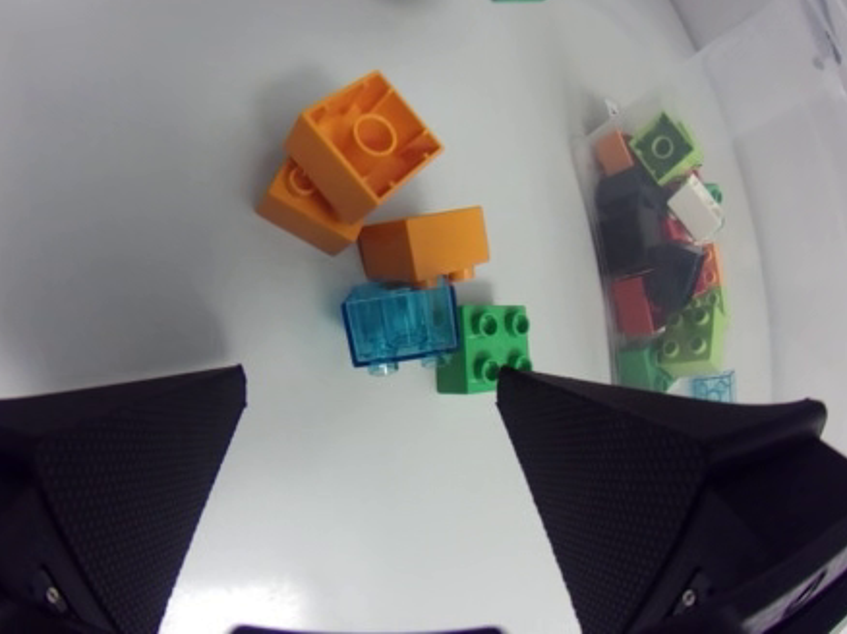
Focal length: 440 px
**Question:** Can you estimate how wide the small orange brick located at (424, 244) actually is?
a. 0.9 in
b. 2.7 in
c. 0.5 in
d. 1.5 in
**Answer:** a

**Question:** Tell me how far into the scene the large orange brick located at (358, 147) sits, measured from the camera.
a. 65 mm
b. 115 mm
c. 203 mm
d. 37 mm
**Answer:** b

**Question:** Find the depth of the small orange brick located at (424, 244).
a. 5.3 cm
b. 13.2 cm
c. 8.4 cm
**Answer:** b

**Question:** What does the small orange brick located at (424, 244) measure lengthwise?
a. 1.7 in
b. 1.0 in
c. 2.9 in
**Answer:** a

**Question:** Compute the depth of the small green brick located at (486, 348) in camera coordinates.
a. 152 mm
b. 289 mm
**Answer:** a

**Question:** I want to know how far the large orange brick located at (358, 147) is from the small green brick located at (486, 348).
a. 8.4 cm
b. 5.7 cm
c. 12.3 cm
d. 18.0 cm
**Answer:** a

